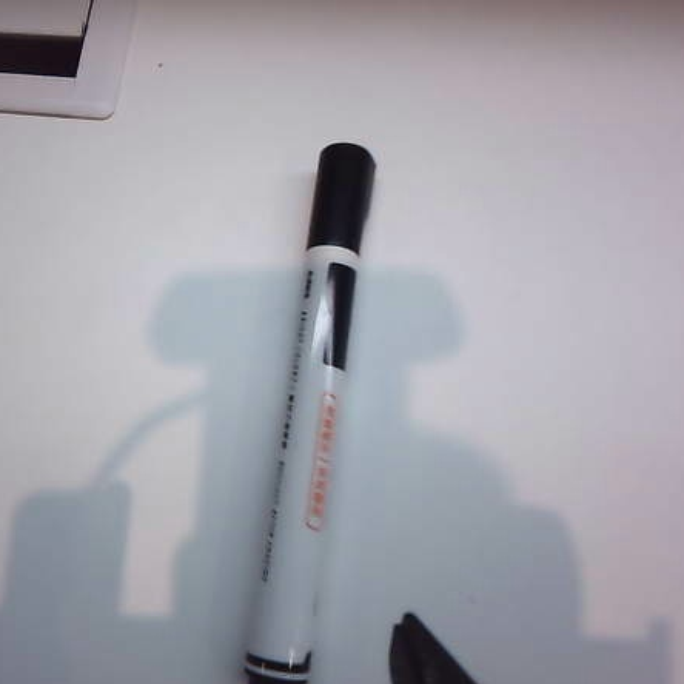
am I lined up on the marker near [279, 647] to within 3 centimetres nope
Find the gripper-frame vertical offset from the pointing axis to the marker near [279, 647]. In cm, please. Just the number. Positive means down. 6.7
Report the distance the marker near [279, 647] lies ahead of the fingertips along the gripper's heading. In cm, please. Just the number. 4.9
